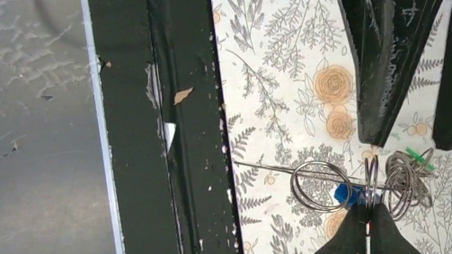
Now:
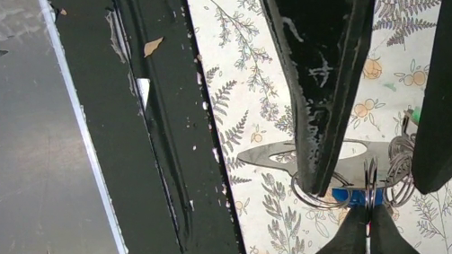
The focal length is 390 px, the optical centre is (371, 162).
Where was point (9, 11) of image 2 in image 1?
[61, 62]
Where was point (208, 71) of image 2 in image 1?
[231, 118]
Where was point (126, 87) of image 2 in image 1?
[153, 130]
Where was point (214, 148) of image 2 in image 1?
[228, 189]
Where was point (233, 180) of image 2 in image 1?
[243, 221]
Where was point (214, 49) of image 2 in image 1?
[237, 99]
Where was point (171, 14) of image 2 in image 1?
[202, 68]
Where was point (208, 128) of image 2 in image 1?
[225, 170]
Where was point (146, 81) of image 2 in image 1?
[173, 125]
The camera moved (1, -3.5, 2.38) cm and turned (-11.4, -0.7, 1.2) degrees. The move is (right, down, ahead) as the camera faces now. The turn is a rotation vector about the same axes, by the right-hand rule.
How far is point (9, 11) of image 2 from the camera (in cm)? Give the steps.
Match in image 1: (61, 62)
Lens distortion: small
Without the rotation = (61, 62) rotated by (11.4, 0.7, -1.2) degrees = (43, -18)
Parallax in x = 43 - 9 = 34 px
Pixels from centre = 43 - 371 = -328 px
Depth = (focal length * move right - pixels from centre * move ahead) / parallax = (390 * 1 - (-328) * 2.38) / 34 = (390 - (-780.64)) / 34 = 1170.64 / 34 = 34.4 cm
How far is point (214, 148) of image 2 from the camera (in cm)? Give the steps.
Match in image 1: (228, 189)
Lens distortion: small
Without the rotation = (228, 189) rotated by (11.4, 0.7, -1.2) degrees = (232, 114)
Parallax in y = 114 - 148 = -34 px
Pixels from centre = 114 - 162 = -48 px
Depth = (focal length * move down - pixels from centre * move ahead) / parallax = (390 * (-3.5) - (-48) * 2.38) / (-34) = (-1365 - (-114.24)) / (-34) = -1250.76 / (-34) = 36.8 cm
